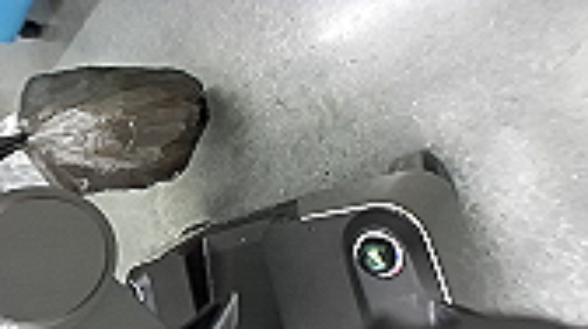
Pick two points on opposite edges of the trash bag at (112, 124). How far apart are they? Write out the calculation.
Actual size ≈ 23.7 cm
Edge pixels: (112, 68), (112, 187)
Size in pixels = 187 − 68 = 119 px
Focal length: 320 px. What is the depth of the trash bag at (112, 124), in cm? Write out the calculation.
Distance = focal length × actual size ÷ size in pixels = 320 × 23.7 ÷ 119 = 63.7 cm
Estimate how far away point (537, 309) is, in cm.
51.3
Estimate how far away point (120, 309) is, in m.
0.282
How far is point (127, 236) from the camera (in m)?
1.163
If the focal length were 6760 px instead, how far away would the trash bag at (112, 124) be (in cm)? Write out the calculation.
Distance = focal length × actual size ÷ size in pixels = 6760 × 23.7 ÷ 119 = 1346.3 cm
